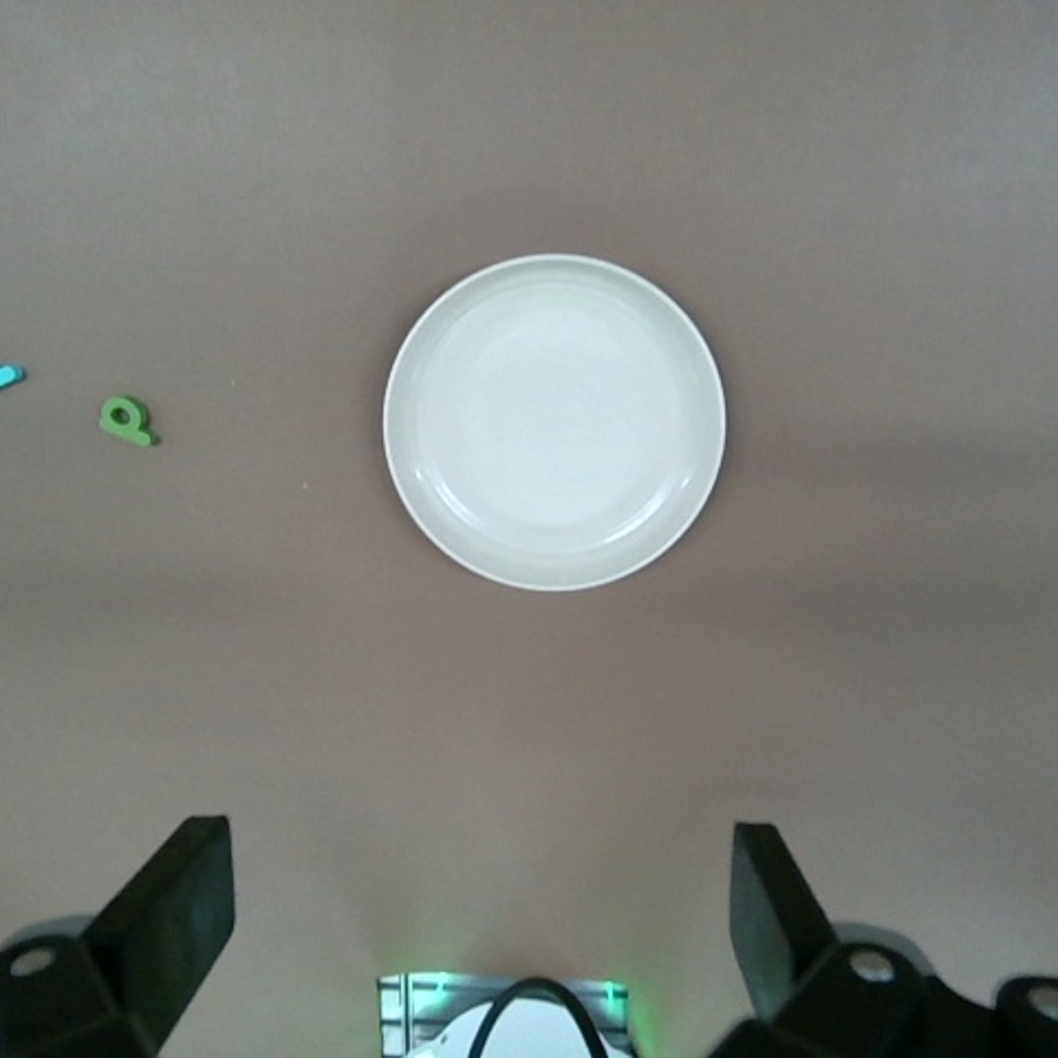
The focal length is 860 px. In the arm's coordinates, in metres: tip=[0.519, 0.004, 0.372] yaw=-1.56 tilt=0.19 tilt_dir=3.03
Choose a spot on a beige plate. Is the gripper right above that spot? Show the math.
Beige plate: pixel (552, 424)
Where the gripper would land: (535, 449)
Gap right in the picture ~ 0.010 m
Gap up in the picture ~ 0.016 m
Picture right, in the arm's axes = (cos(yaw), sin(yaw)) = (cos(-1.56), sin(-1.56)) = (0.011, -1.000)
Picture up, in the arm's axes = (-sin(yaw), cos(yaw)) = (1.000, 0.011)
Move = gap right * picture right + gap up * picture up = 0.010 * (0.011, -1.000) + 0.016 * (1.000, 0.011) = (0.016, -0.010) m
Target = tip + move = (0.519, 0.004) + (0.016, -0.010) = (0.535, -0.006) m
Distance to move = sqrt(0.016**2 + (-0.010)**2) = 0.019 m
Lined up (within 0.02 m)? 0.019 < 0.02, so yes
